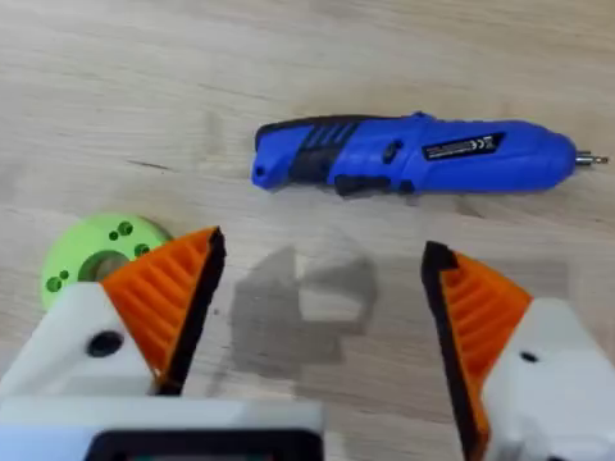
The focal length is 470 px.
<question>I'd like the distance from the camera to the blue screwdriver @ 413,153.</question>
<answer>~285 millimetres</answer>
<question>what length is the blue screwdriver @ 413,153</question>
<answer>~198 millimetres</answer>
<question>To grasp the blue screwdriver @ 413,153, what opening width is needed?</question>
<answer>~49 millimetres</answer>
